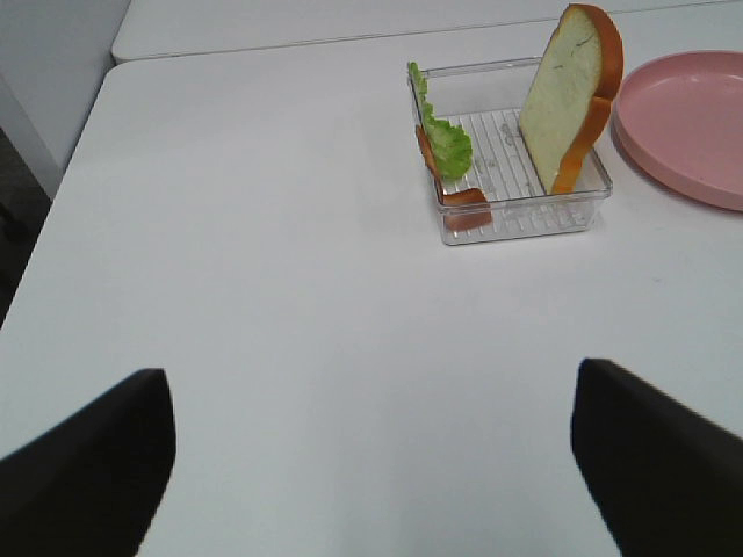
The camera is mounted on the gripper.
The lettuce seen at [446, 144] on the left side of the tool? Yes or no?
no
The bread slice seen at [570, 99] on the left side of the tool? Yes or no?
no
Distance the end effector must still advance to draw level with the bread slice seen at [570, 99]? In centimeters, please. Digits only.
36.2
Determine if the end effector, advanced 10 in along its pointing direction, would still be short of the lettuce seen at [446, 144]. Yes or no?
yes
